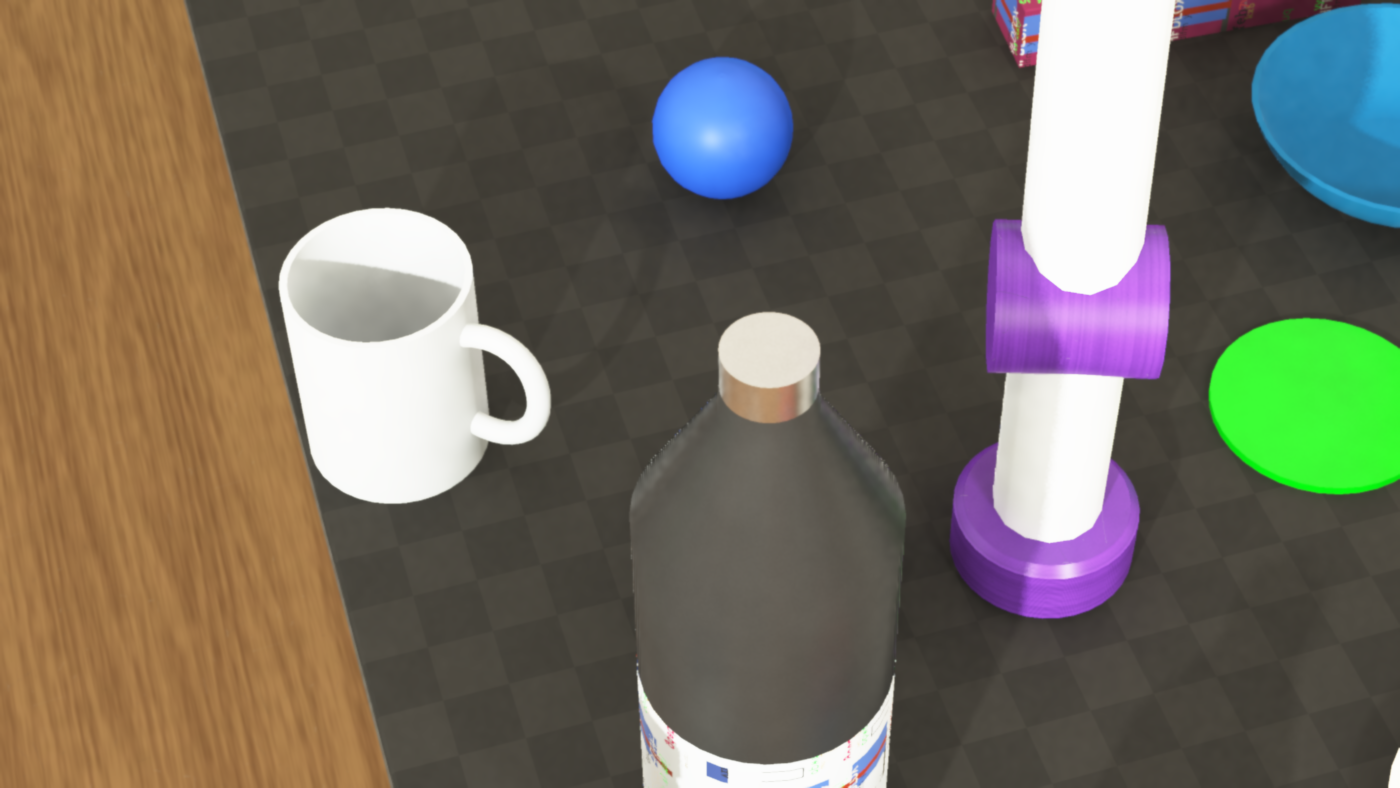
**Question:** Is the bottle located at x=766, y=581 farther from the camera than the coaster located at x=1311, y=405, or is it the other way around?
**Answer:** coaster

**Question:** Which is nearer to us in this shot, the ball located at x=722, y=128 or the spot at pixel x=644, y=602?
**Answer:** spot at pixel x=644, y=602

**Question:** What depth would a depth sensor at the camera report for the mug located at x=408, y=386 in cm? Leave out the unit.
**Answer:** 107.2

**Question:** For this image, determine the depth of the spot at pixel x=636, y=721. Use cm. Leave out the unit.
**Answer:** 105.1

**Question:** Let me know the depth of the spot at pixel x=650, y=708. Use cm. Leave out the unit.
**Answer:** 87.1

